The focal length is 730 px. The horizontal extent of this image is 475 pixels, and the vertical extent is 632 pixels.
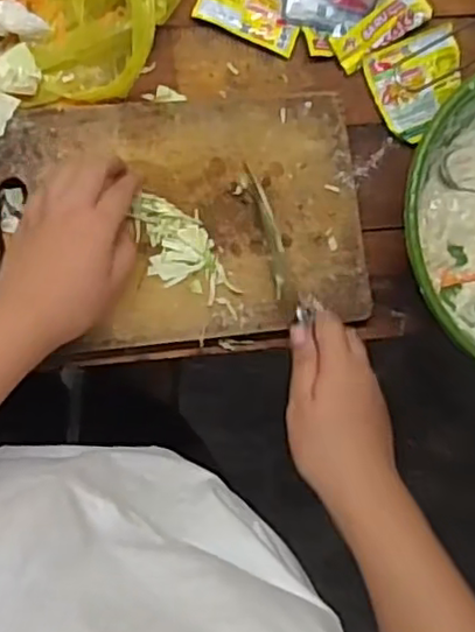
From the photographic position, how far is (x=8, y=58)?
0.513m

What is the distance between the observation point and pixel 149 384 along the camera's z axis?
4.212 ft

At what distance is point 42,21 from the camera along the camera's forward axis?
0.508 m

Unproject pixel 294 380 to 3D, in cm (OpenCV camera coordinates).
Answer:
(3.7, 4.0, 49.6)

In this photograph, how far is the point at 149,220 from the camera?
0.535 m

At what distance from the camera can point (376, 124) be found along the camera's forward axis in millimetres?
586

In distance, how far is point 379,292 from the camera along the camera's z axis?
0.593 m

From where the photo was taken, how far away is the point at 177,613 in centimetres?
29.8

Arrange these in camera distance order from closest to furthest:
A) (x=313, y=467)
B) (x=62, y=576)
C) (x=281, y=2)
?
(x=62, y=576) < (x=313, y=467) < (x=281, y=2)

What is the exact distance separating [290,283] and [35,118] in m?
0.225

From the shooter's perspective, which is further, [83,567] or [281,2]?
[281,2]

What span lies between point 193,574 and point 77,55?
1.224 feet

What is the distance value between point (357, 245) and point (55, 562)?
0.341 meters

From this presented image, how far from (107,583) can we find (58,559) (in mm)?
23

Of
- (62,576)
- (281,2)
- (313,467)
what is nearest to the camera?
(62,576)

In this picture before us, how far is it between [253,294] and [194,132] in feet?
0.426

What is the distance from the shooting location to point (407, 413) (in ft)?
4.627

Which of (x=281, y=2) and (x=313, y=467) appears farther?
(x=281, y=2)

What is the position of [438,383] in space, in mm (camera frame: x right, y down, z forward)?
(361, 114, 1385)

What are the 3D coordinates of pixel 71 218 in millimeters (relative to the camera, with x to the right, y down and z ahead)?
(-107, -64, 461)

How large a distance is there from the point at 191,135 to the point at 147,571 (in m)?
0.321

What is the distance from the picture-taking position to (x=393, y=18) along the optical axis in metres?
0.570
